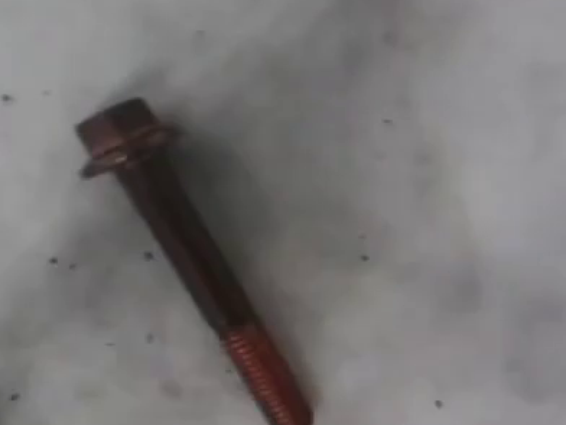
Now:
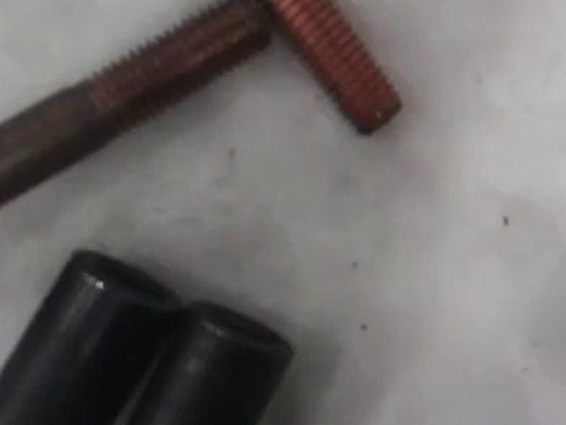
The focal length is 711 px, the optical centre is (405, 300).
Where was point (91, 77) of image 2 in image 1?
out of view
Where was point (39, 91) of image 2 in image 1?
out of view
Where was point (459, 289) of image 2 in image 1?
out of view
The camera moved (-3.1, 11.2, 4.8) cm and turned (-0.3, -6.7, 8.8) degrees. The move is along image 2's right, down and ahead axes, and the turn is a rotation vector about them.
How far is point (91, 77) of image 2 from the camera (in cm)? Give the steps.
Match in image 1: out of view, so can't triangulate
Depth by eye ≈ 10.9 cm
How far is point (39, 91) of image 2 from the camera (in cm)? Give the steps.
Match in image 1: out of view, so can't triangulate
Depth by eye ≈ 11.2 cm
